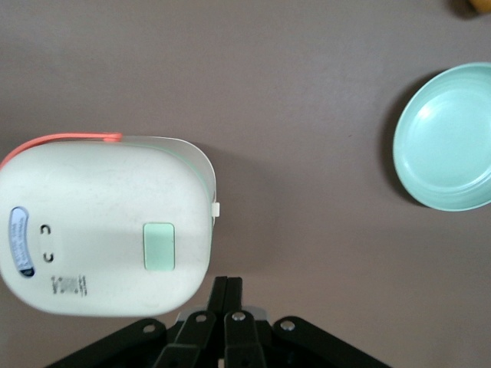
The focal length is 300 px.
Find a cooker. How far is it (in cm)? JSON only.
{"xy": [99, 221], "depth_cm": 23.4}
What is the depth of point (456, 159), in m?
0.415
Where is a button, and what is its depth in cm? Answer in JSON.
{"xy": [160, 246], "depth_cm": 24.3}
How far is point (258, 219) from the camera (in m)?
0.433
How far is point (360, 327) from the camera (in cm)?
48.2
